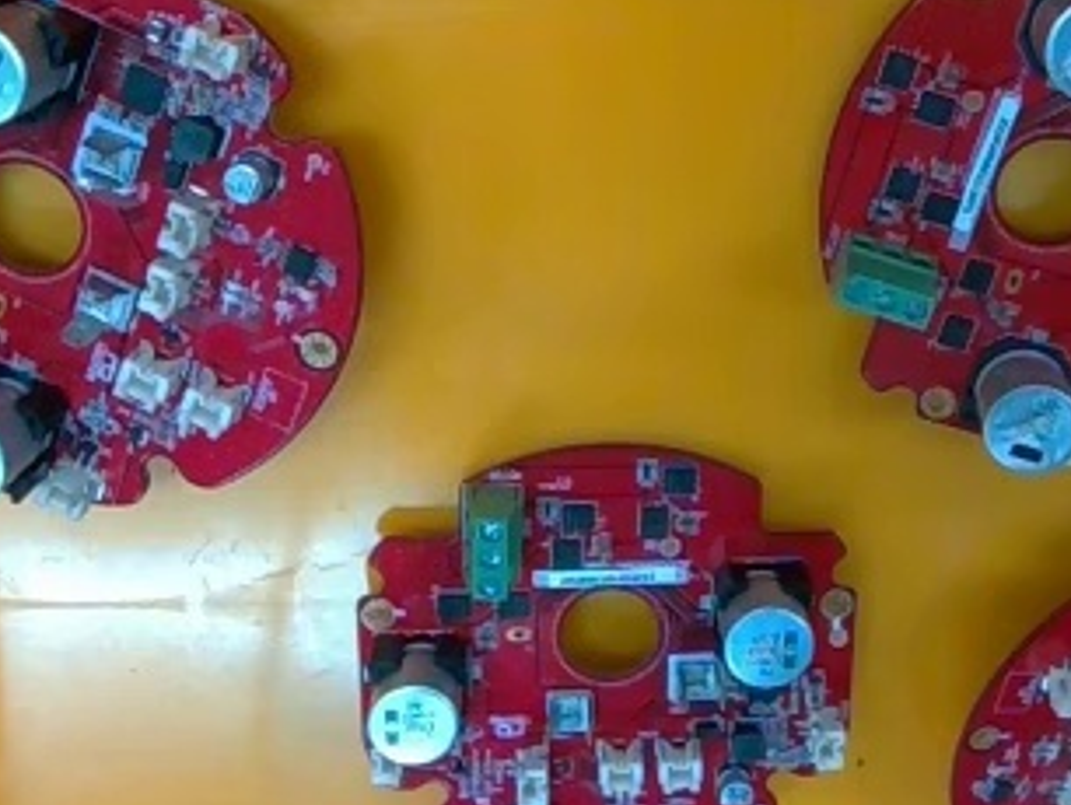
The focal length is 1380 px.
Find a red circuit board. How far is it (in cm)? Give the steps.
Location: (680, 533)
Edge pixels: (362, 666), (852, 666)
Size in pixels = 852 - 362 = 490 px
Physical size ≈ 9.1 cm
Depth = focal length * physical size / size in pixels = 1380 * 9.1 / 490 = 25.6 cm
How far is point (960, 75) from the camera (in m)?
0.220
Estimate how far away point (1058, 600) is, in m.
0.267
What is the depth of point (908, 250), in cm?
23.0
